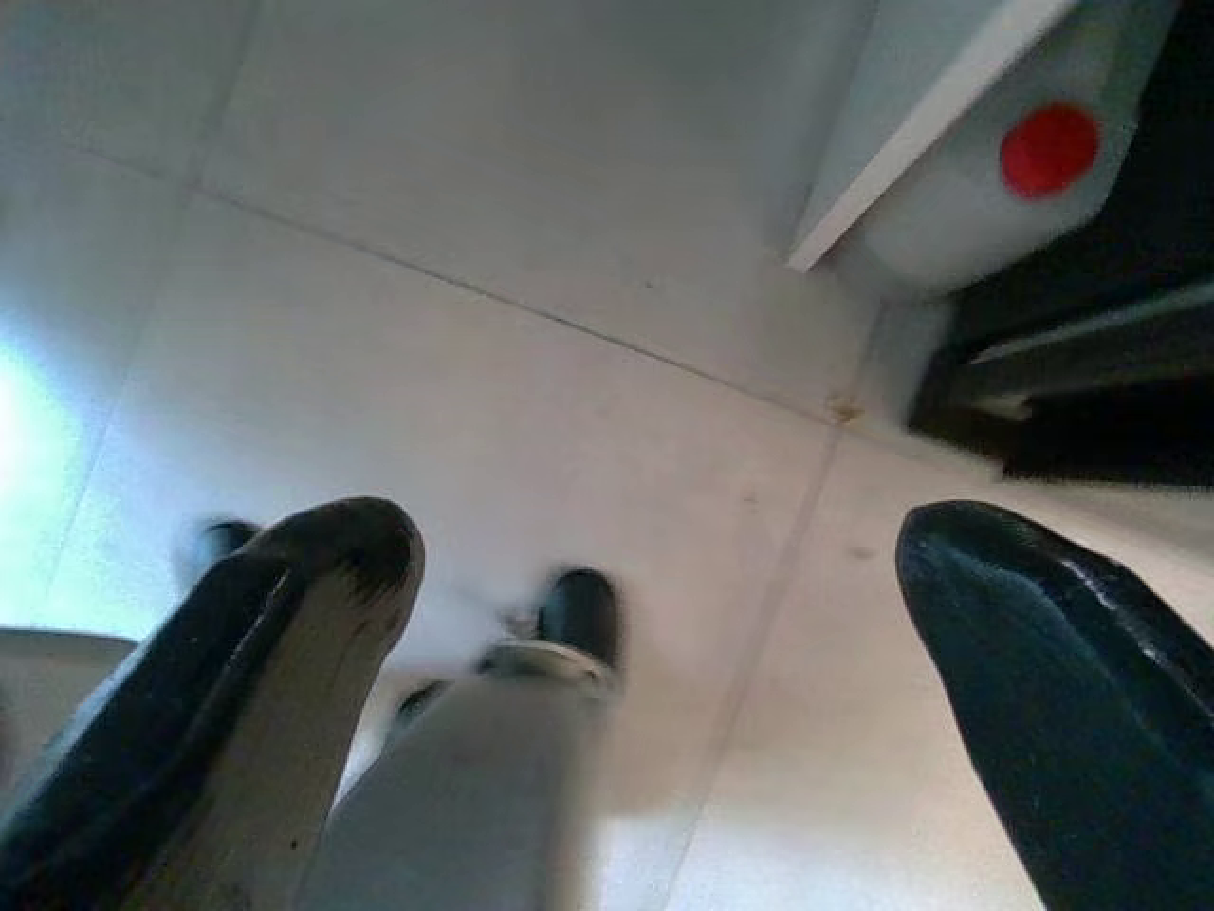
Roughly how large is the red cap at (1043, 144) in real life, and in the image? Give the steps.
Physical span ≈ 4.2 cm
Opposite edges: (1022, 120), (1074, 180)
Span in the image = √((1074 - 1022)² + (180 - 120)²) = 79 px
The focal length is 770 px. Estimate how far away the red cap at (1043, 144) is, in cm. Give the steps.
Depth = focal length · physical span / span in the image = 770 · 4.2 / 79 = 40.9 cm
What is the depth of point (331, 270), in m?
0.657
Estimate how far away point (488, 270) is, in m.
0.647
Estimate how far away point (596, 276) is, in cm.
64.1
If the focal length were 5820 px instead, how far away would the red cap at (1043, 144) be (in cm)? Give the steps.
Depth = focal length · physical span / span in the image = 5820 · 4.2 / 79 = 309.4 cm
